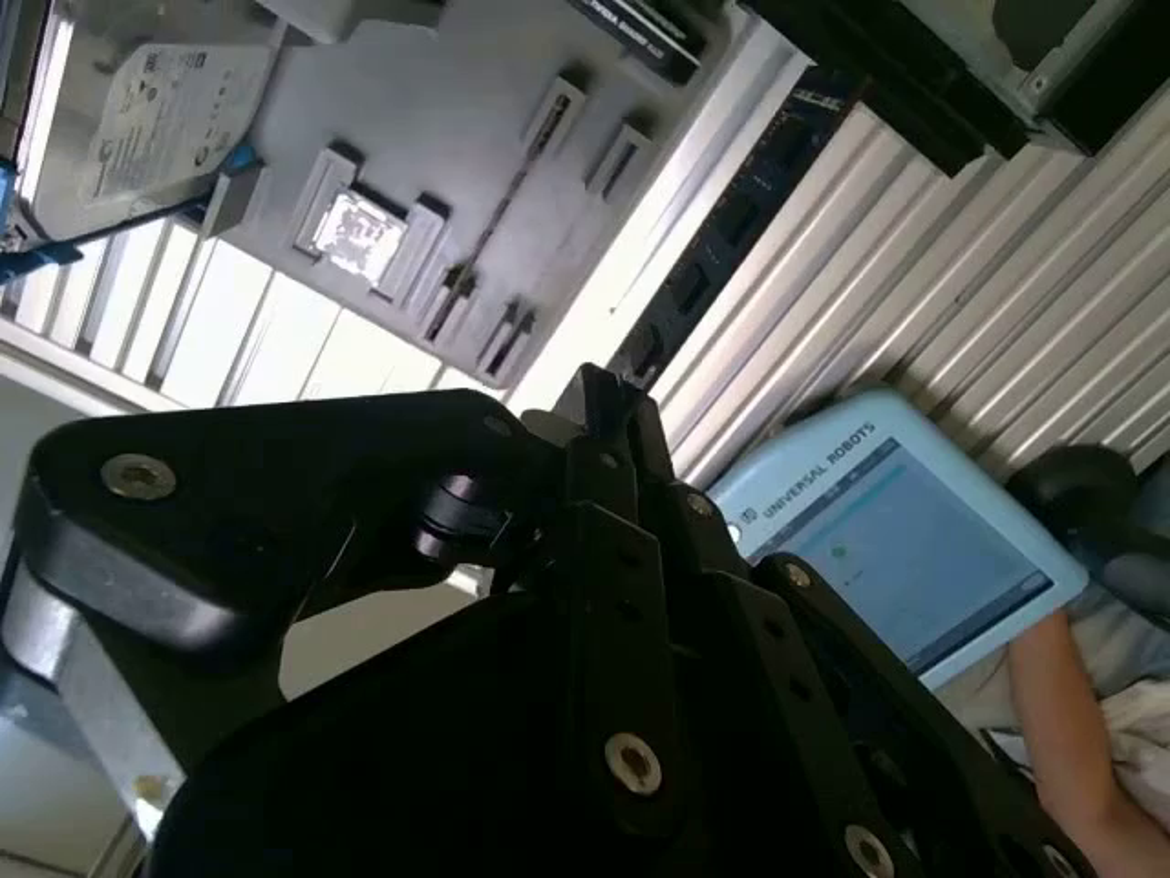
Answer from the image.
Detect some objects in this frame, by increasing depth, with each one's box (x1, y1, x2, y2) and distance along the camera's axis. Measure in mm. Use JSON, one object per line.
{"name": "black metal device", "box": [0, 368, 1091, 878], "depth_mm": 69}
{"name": "black plastic part", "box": [1044, 0, 1170, 154], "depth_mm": 185}
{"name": "black plastic part", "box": [744, 0, 1027, 176], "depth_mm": 202}

